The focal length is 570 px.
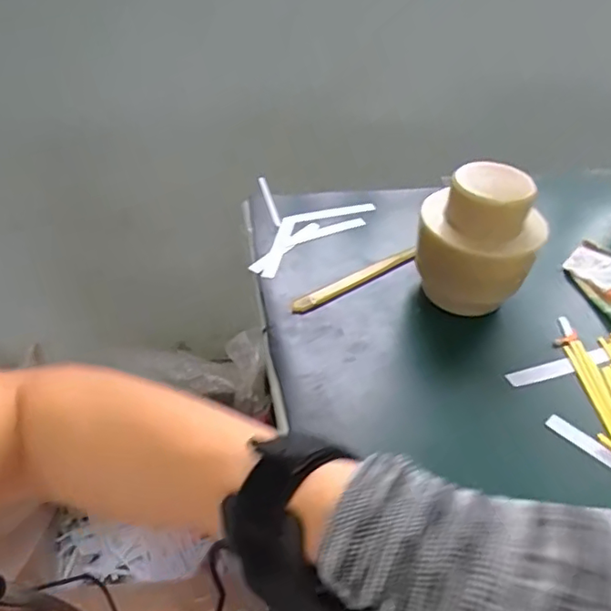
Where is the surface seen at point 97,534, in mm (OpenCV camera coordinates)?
(-336, 371, 912)

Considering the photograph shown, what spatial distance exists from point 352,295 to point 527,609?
0.428 meters

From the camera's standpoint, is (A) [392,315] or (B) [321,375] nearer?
(B) [321,375]

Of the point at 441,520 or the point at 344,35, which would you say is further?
the point at 344,35

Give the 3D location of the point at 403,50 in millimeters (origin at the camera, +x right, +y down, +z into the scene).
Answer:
(246, -639, 1422)

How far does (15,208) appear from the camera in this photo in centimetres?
123.5

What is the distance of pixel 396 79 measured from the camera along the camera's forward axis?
1505 mm

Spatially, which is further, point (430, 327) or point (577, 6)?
point (577, 6)

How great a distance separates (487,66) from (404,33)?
1.038 feet

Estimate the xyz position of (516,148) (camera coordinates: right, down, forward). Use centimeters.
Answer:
(65.3, -48.4, 176.4)

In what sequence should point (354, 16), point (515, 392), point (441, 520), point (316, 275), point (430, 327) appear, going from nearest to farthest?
point (441, 520)
point (515, 392)
point (430, 327)
point (316, 275)
point (354, 16)

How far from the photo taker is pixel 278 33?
1248 mm

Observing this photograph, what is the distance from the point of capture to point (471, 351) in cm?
52.7

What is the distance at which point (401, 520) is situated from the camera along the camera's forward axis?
0.594 feet

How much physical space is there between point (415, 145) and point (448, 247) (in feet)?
4.224

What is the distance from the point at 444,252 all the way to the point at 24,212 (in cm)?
108.3

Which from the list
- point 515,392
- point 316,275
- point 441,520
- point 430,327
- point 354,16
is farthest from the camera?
point 354,16

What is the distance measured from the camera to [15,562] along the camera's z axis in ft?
2.313

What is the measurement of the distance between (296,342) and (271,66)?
3.376ft

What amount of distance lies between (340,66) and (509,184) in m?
0.992

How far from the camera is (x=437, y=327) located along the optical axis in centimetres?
54.9

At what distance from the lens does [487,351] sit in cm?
52.6

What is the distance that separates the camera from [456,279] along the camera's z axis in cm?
51.1
